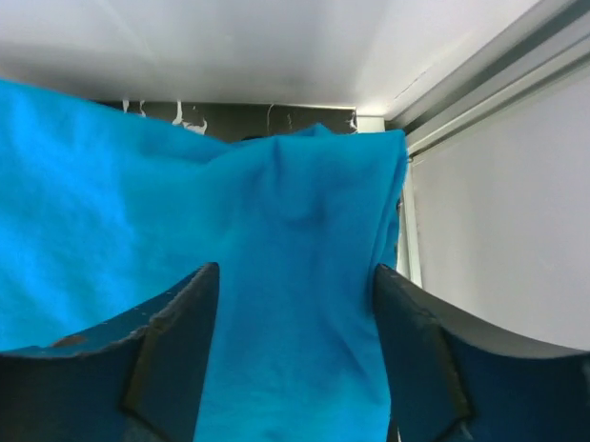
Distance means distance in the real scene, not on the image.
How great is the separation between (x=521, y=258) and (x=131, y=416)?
0.20 metres

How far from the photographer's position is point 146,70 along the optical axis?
0.21 metres

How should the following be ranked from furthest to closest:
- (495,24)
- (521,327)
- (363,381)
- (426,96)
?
(426,96) > (521,327) > (495,24) > (363,381)

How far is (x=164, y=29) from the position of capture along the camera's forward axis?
0.574 ft

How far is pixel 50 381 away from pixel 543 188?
0.21 meters

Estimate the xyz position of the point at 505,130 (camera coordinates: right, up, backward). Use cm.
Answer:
(11.6, 5.0, -20.4)

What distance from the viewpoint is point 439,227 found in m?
0.27

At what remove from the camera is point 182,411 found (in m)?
0.10

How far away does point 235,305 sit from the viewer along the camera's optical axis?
15.7 cm

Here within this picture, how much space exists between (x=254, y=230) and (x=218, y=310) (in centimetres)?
3.7

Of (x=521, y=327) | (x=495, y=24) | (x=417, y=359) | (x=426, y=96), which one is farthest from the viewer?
(x=426, y=96)

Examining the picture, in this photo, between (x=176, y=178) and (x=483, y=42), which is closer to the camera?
(x=176, y=178)

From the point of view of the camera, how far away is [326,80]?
231 millimetres

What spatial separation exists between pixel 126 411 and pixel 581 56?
0.684ft

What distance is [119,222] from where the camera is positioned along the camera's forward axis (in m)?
0.16

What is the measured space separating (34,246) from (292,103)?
0.18 m

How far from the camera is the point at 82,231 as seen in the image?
0.516 feet

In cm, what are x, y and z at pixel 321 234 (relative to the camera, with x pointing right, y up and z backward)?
(1.1, -0.6, -15.2)

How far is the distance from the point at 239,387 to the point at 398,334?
77mm

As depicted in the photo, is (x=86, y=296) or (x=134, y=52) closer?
(x=86, y=296)

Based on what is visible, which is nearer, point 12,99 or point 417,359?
point 417,359

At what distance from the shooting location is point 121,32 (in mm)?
177

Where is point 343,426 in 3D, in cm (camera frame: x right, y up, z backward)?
(2.0, -8.4, -15.1)
